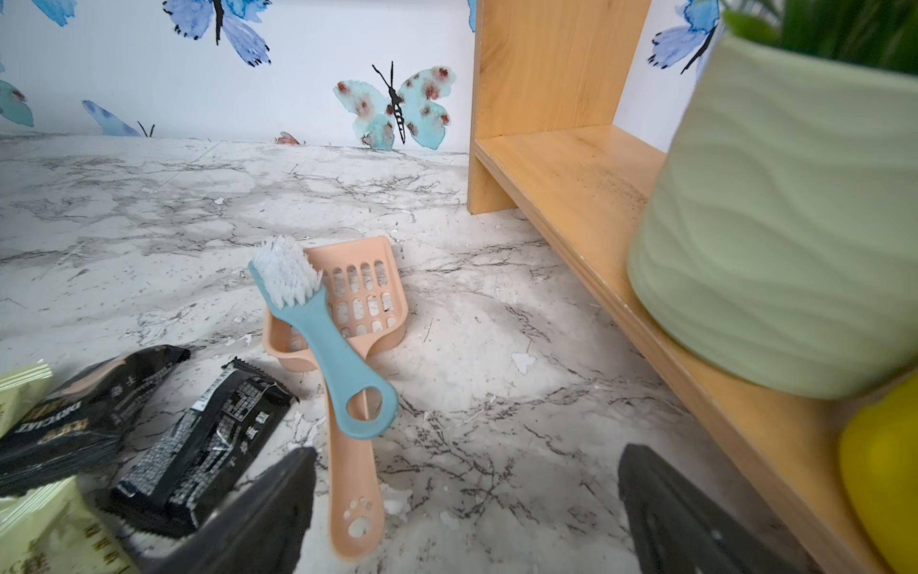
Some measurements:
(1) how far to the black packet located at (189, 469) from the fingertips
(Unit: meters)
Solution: About 0.142 meters
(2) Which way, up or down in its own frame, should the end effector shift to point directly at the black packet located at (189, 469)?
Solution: Down
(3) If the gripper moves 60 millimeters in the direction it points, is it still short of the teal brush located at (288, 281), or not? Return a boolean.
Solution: True
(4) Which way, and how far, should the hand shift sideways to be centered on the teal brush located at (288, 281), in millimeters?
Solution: 111 millimeters left
